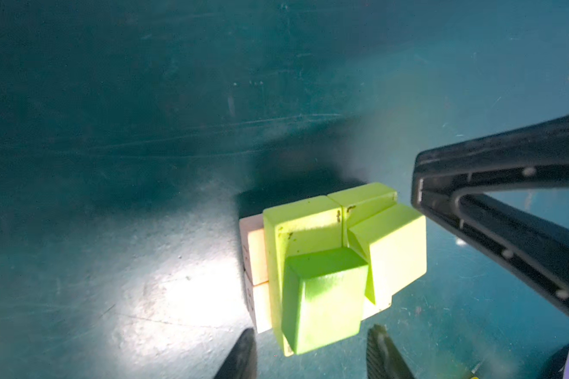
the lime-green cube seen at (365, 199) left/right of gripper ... Right
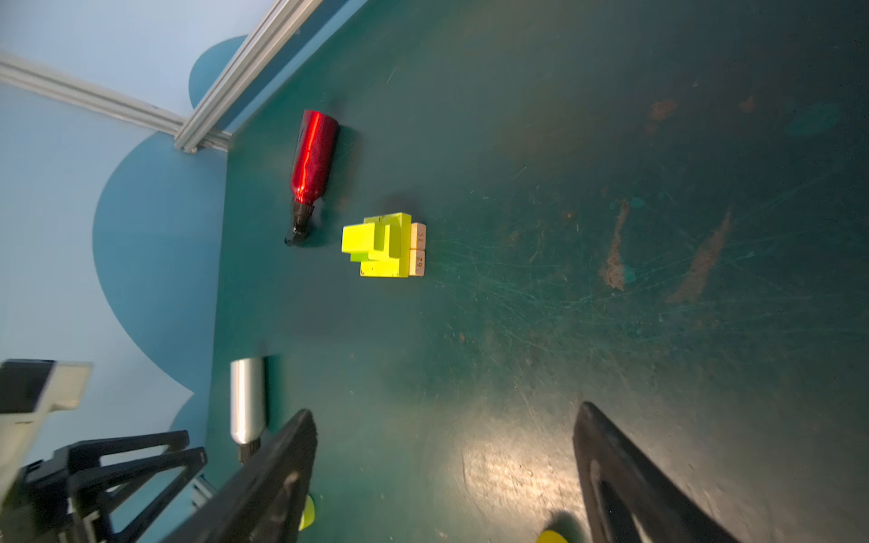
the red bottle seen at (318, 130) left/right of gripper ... Left
